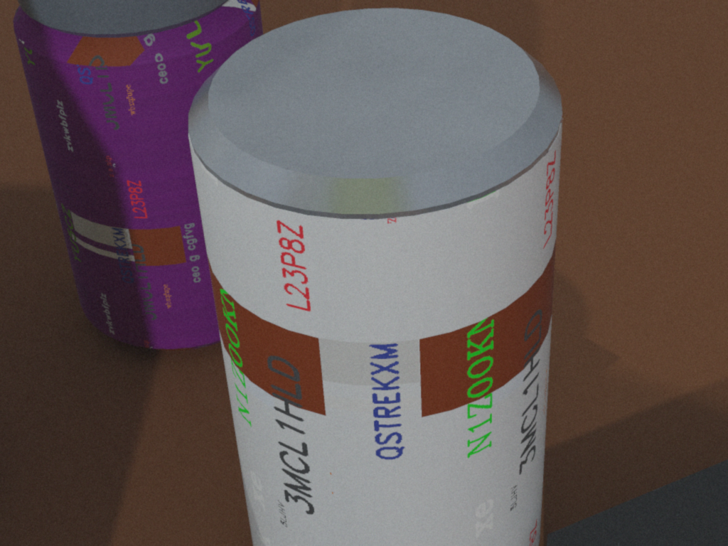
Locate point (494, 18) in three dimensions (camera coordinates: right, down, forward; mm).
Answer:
(51, -99, 501)

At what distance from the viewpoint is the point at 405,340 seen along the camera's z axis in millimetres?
220

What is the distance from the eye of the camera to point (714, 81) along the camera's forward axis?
0.456 meters

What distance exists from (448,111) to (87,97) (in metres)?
0.116

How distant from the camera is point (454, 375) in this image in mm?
228

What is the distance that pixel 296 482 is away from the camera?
0.818 ft

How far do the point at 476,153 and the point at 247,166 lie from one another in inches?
1.46

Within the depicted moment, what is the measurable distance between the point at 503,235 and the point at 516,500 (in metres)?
0.071

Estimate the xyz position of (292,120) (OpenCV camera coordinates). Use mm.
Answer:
(-12, -26, 218)

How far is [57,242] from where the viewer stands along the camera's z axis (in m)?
0.401

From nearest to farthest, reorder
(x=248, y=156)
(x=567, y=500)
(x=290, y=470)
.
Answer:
(x=248, y=156) < (x=290, y=470) < (x=567, y=500)

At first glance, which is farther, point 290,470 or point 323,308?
point 290,470

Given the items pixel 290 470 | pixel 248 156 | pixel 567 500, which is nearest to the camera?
pixel 248 156

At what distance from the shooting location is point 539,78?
0.226m

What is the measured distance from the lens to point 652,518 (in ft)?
0.897

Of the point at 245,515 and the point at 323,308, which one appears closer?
the point at 323,308

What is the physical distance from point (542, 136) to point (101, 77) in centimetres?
12.4

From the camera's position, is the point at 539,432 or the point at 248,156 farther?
the point at 539,432

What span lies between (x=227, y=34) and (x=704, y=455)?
154 millimetres

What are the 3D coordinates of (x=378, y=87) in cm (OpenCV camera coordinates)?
(0.3, -3.2, 22.6)

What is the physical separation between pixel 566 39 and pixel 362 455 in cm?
28.6

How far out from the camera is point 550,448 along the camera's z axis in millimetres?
322

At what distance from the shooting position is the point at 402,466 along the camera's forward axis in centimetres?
23.9
